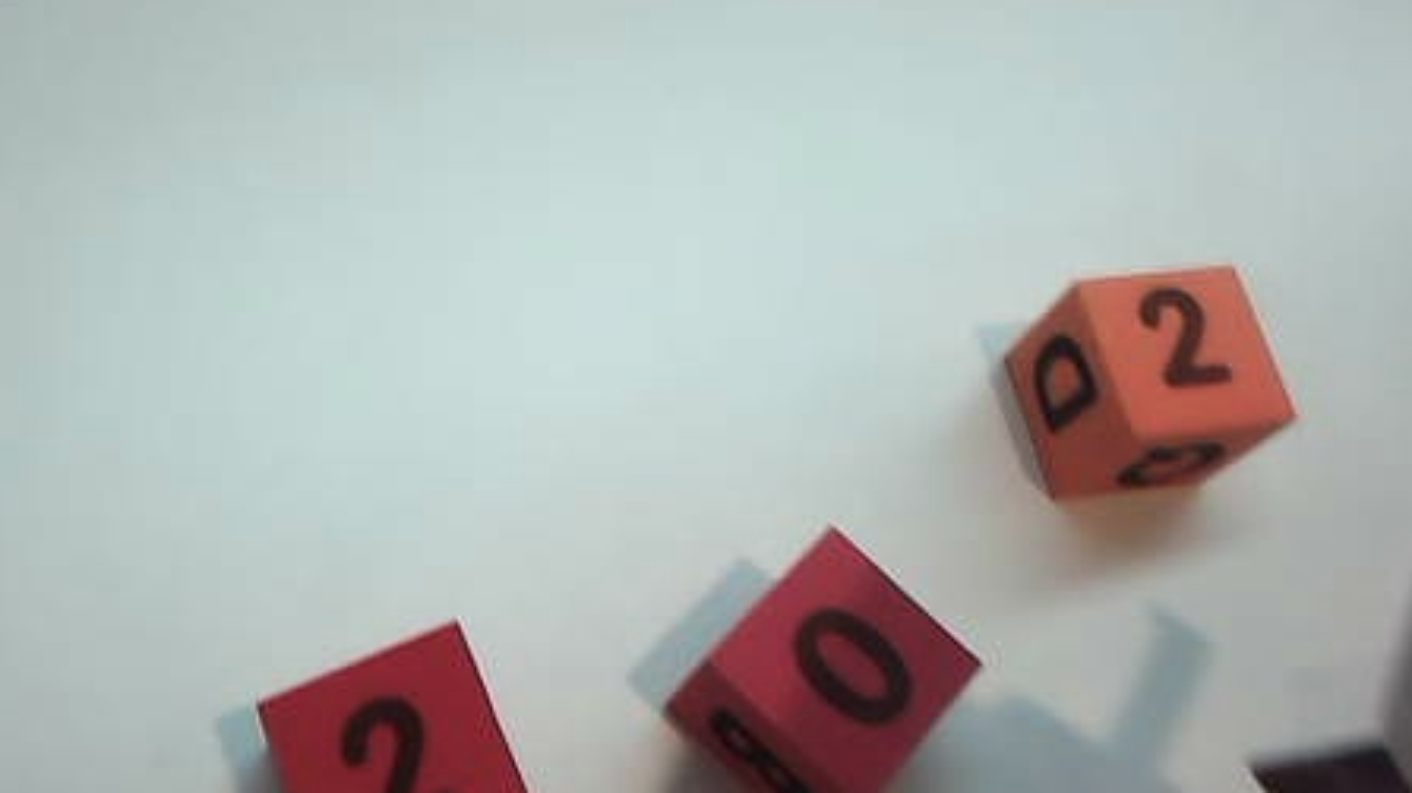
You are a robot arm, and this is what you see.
Question: Seen from the camera, in which direction would pushing the red cube at (393, 762) sideways first bring it nearer to the pinkish-red block at (835, 674): right or left?
Answer: right

Question: Pulling the red cube at (393, 762) to centre it in the picture: is the leading edge its right or left side?
Answer: right

Question: Would a robot that believes the pinkish-red block at (835, 674) is further right than the orange block at (1145, 377) in this view be mistaken?
Answer: yes

Question: If the photo were mistakenly rotated 180 degrees and then flipped left-to-right, which side of centre would the orange block at (1145, 377) be on, left or right?
Answer: right

